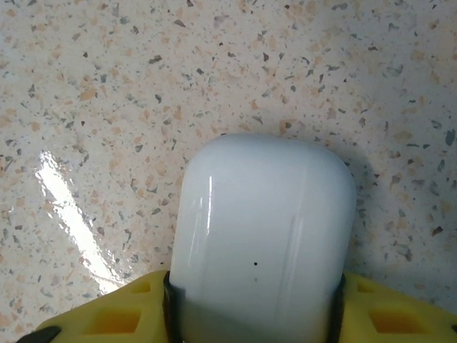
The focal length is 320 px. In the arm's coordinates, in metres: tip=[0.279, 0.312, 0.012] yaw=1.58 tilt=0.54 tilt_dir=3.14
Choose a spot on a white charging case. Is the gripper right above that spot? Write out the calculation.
White charging case: at (260, 237)
Going straight down, the gripper lands at: (253, 292)
Offset right in the image: about 0.001 m
Offset up in the image: about 0.018 m
Image right, in the arm's axes = (cos(yaw), sin(yaw)) = (cos(1.58), sin(1.58)) = (-0.009, 1.000)
Image up, in the arm's axes = (-sin(yaw), cos(yaw)) = (-1.000, -0.009)
Move = offset right * image right + offset up * image up = 0.001 * (-0.009, 1.000) + 0.018 * (-1.000, -0.009) = (-0.018, 0.001) m
Goal = tip + move = (0.279, 0.312) + (-0.018, 0.001) = (0.261, 0.313) m
Length of the move = sqrt((-0.018)^2 + 0.001^2) = 0.018 m
Lined up (within 0.02 m)? 0.018 < 0.02, so yes
